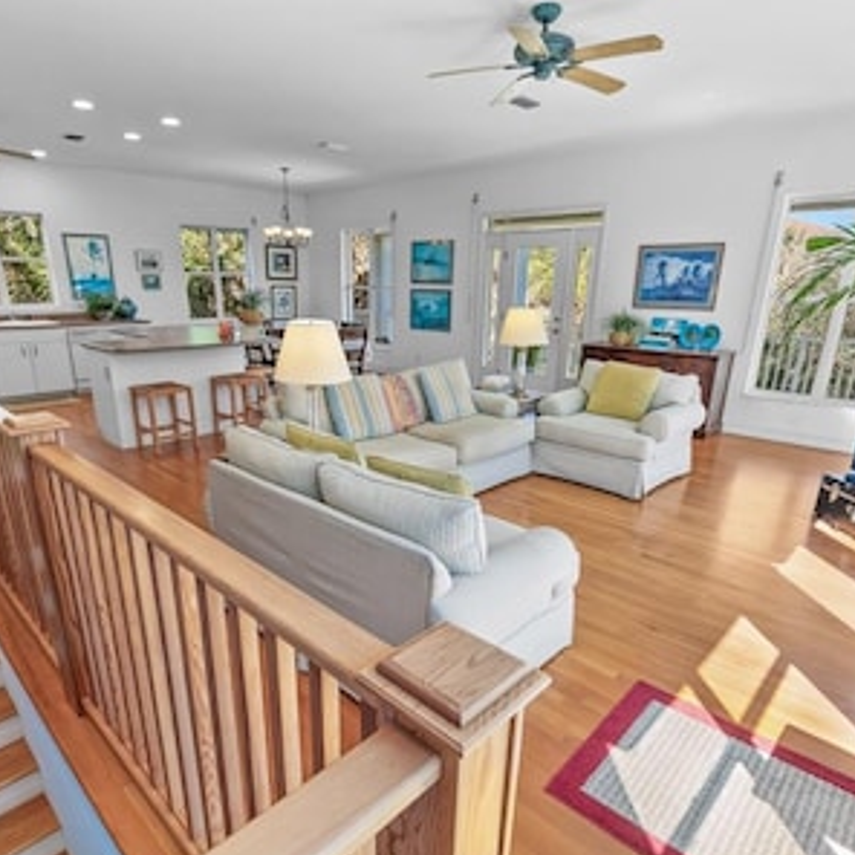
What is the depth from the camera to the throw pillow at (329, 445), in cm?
268.2
